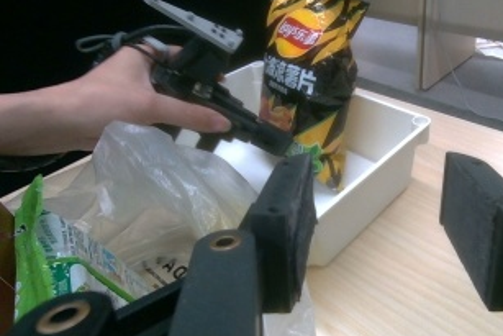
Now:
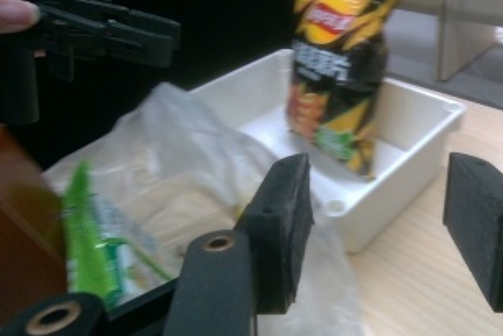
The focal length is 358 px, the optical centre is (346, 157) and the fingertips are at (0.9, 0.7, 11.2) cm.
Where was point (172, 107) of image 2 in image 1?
[123, 143]
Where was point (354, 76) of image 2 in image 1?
[321, 90]
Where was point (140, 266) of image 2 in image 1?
[93, 286]
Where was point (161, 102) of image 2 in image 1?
[112, 140]
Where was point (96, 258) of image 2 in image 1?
[44, 280]
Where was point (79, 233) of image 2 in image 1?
[27, 254]
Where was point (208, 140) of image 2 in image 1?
[161, 171]
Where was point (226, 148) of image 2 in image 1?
[180, 177]
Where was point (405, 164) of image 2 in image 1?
[374, 176]
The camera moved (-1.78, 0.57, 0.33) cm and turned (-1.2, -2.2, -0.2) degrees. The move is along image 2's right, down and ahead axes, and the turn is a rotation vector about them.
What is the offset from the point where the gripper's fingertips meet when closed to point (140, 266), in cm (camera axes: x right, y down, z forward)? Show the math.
Same point in image 1: (93, 286)
Lens distortion: small
Corrected for the turn = (93, 286) rotated by (1.2, 2.2, 0.2) degrees = (114, 274)
Shift in x = 114 - 140 = -26 px
Pixels from centre = 114 - 346 = -232 px
Depth = (focal length × move right - pixels from centre × move ahead) / shift = (358 × (-1.78) - (-232) × 0.33) / (-26) = (-637.24 - (-76.56)) / (-26) = -560.68 / (-26) = 21.6 cm
Right of the camera = (x - centre x) × depth / focal length = (140 - 346) × 21.6 / 358 = -12.4 cm
Down from the camera = (y - centre y) × depth / focal length = (266 - 157) × 21.6 / 358 = 6.6 cm
From the fingertips = (right, down, depth) - fingertips = (-12.4, 6.6, 21.6) - (0.9, 0.7, 11.2) = (-13.3, 5.9, 10.4) cm
If I closed now, would that point be between the fingertips? no
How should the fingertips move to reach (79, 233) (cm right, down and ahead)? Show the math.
Same point in image 1: (27, 254)
Lens distortion: small
Corrected for the turn = (27, 254) rotated by (1.2, 2.2, 0.2) degrees = (52, 242)
Shift in x = 52 - 79 = -27 px
Pixels from centre = 52 - 346 = -294 px
Depth = (focal length × move right - pixels from centre × move ahead) / shift = (358 × (-1.78) - (-294) × 0.33) / (-27) = (-637.24 - (-97.02)) / (-27) = -540.22 / (-27) = 20.0 cm
Right of the camera ≈ -15.1 cm
Down from the camera ≈ 4.3 cm
From the fingertips = (right, down, depth) - fingertips = (-15.1, 4.3, 20.0) - (0.9, 0.7, 11.2) = (-16.0, 3.6, 8.8) cm
If I closed now, would that point be between the fingertips? no
